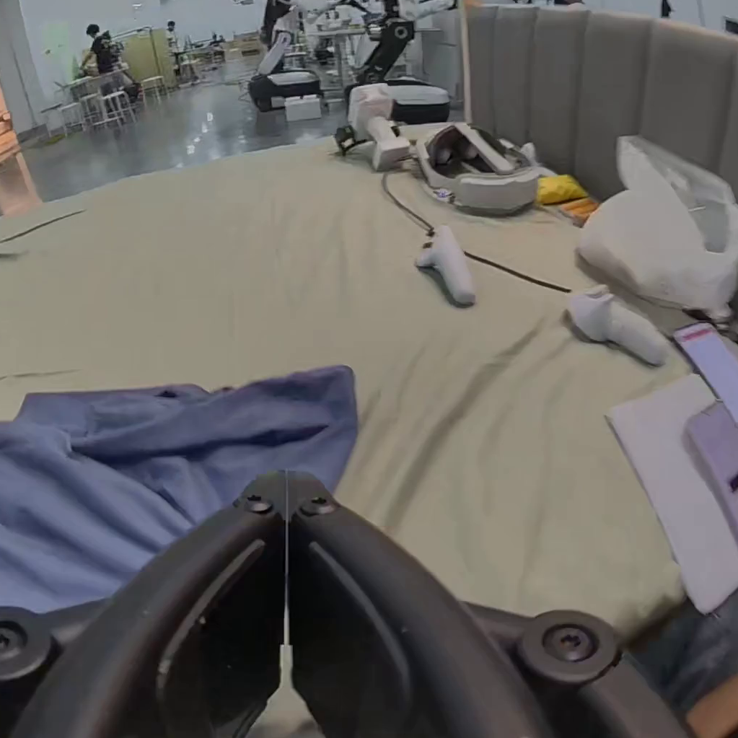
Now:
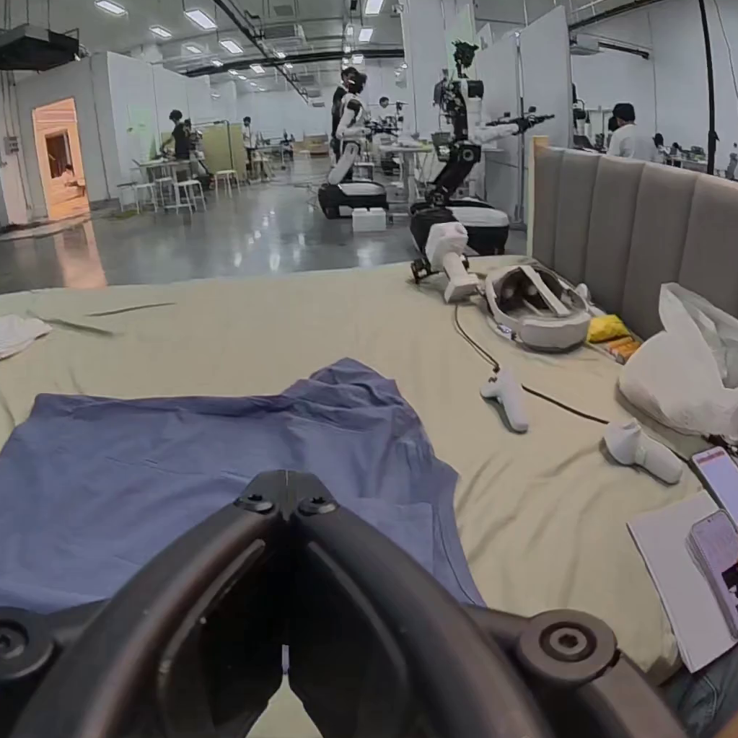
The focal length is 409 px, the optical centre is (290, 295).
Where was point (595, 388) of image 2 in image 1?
[551, 253]
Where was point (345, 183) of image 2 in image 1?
[275, 74]
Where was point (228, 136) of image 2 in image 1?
[152, 43]
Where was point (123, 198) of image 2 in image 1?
[49, 124]
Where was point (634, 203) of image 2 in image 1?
[580, 53]
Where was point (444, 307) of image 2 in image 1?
[373, 175]
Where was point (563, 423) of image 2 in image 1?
[517, 293]
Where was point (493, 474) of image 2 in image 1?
[436, 357]
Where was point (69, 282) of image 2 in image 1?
[1, 219]
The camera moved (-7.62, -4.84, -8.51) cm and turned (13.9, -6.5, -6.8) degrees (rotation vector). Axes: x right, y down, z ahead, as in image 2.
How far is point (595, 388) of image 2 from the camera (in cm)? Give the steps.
Match in image 1: (551, 253)
Lens distortion: too large to triangulate
Estimated depth ≈ 55.5 cm
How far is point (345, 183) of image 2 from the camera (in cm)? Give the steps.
Match in image 1: (275, 74)
Lens distortion: too large to triangulate
Estimated depth ≈ 417.2 cm
